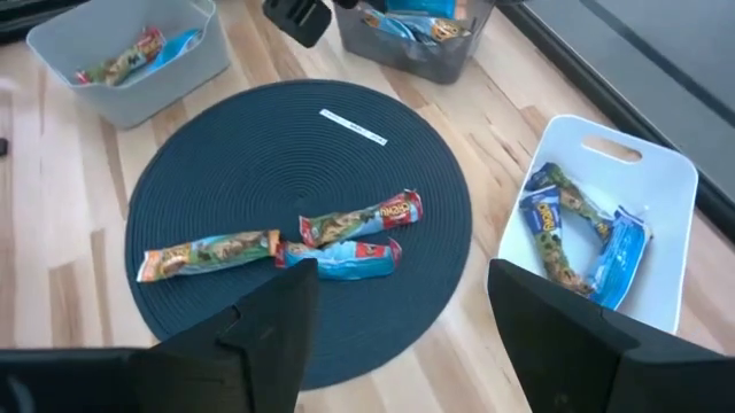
**What's the lateral misalignment of the white label relative to the jaws? In m, please. Tell me briefly.**
From here, 0.002 metres left.

**Say the depth of the white label. In m, please. Tell me briefly.**
Close to 0.462 metres.

